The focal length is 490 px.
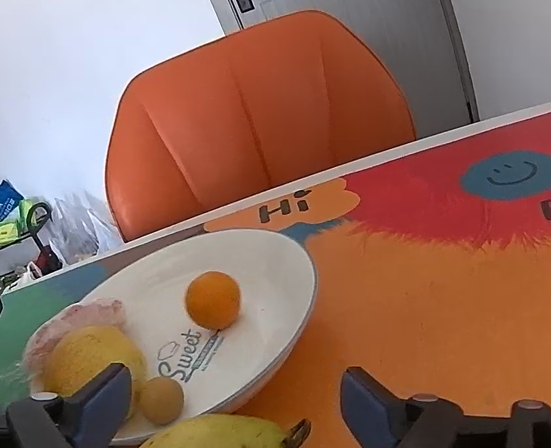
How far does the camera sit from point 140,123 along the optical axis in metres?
0.74

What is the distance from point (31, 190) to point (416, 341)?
206.4 cm

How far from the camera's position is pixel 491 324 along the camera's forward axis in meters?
0.25

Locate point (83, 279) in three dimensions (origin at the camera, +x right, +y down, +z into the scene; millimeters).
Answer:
(-209, 59, 502)

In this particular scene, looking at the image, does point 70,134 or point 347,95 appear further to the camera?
point 70,134

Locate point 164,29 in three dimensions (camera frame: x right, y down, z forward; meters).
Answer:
(-0.407, -0.746, 1.719)

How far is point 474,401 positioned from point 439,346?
45mm

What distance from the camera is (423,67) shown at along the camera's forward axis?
6.029 feet

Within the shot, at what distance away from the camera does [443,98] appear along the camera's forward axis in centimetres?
189.7

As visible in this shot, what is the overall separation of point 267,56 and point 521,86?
107.2 cm

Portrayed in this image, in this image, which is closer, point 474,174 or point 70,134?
point 474,174

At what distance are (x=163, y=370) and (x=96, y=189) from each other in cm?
182.3

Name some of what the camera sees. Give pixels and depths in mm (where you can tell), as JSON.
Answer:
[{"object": "yellow pear", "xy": [96, 362]}, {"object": "colourful table", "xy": [514, 323], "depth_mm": 246}, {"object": "plastic-wrapped pinkish fruit", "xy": [83, 323]}, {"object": "small orange", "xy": [213, 300], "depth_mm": 304}, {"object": "small round tan fruit", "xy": [161, 400], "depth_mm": 251}]

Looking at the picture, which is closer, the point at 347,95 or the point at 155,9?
the point at 347,95

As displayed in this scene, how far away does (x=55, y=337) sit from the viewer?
0.28 meters

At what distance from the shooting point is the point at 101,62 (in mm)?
1751

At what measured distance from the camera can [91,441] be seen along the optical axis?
0.317 ft

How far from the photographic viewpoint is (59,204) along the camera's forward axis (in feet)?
6.32
